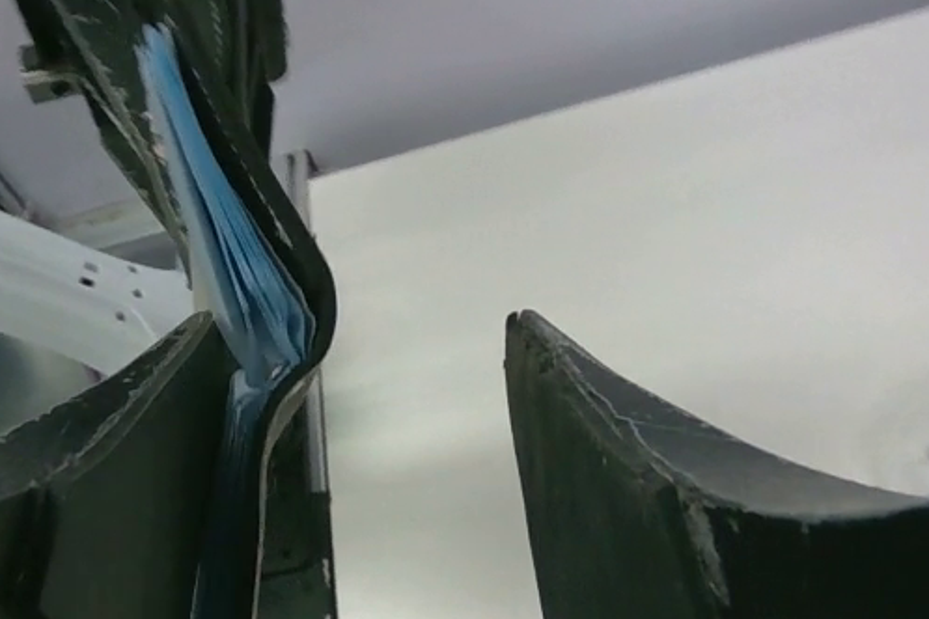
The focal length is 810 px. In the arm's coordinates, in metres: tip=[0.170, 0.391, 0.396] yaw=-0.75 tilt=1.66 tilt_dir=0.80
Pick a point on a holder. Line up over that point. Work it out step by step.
Holder: at (241, 250)
Where the gripper would land: below the image
Offset right in the image ≈ -0.015 m
Offset up in the image ≈ 0.000 m
Image right, in the arm's axes = (cos(yaw), sin(yaw)) = (cos(-0.75), sin(-0.75)) = (0.732, -0.682)
Image up, in the arm's axes = (-sin(yaw), cos(yaw)) = (0.682, 0.732)
Move = offset right · image right + offset up · image up = -0.015 · (0.732, -0.682) + 0.000 · (0.682, 0.732) = (-0.011, 0.010) m
Goal = tip + move = (0.170, 0.391) + (-0.011, 0.010) = (0.159, 0.401) m
Length of the move = √((-0.011)² + 0.010²) = 0.015 m
Already lined up (within 0.02 m)? 0.015 < 0.02, so yes
